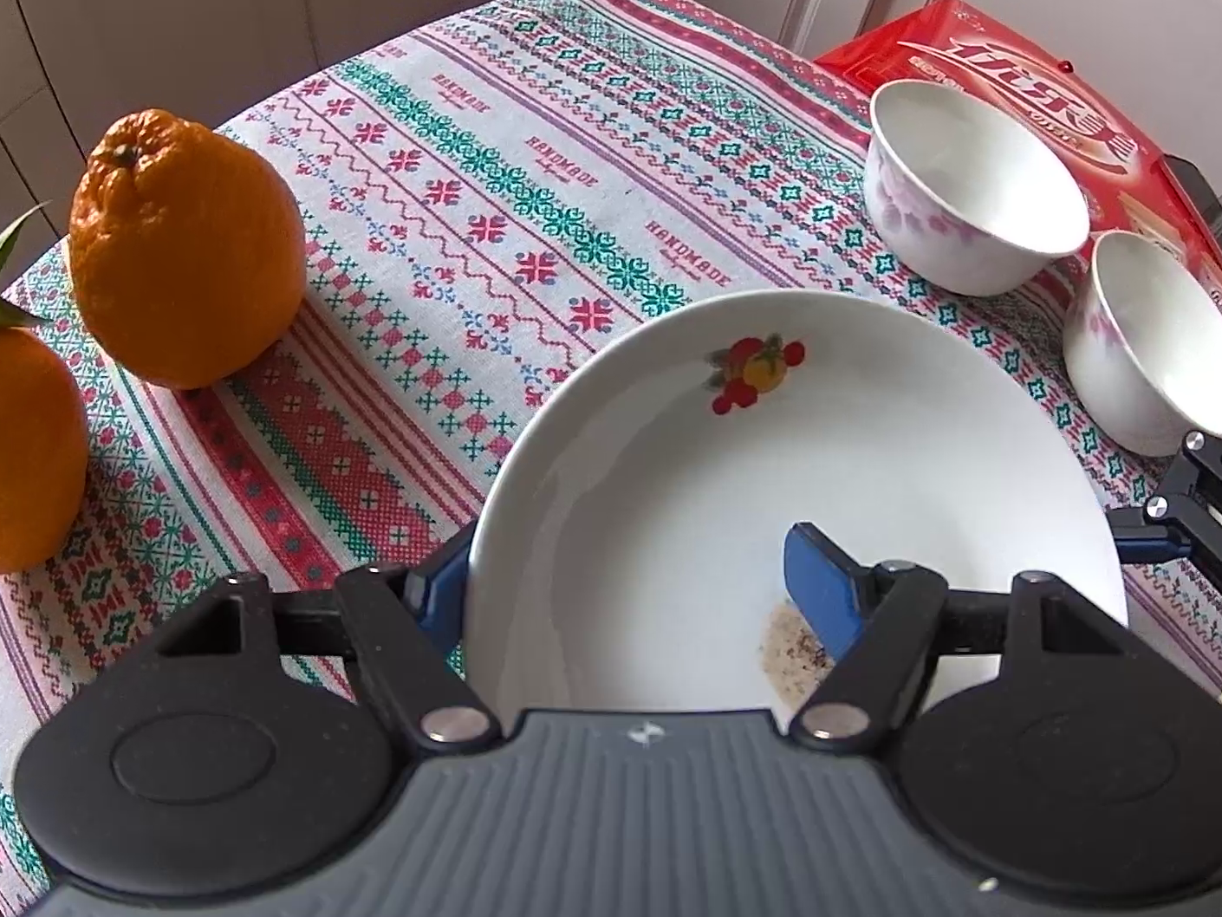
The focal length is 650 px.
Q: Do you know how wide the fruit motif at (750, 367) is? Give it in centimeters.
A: 1.6 cm
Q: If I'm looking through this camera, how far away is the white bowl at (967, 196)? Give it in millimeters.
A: 283 mm
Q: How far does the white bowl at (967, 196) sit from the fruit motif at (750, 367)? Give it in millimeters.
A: 195 mm
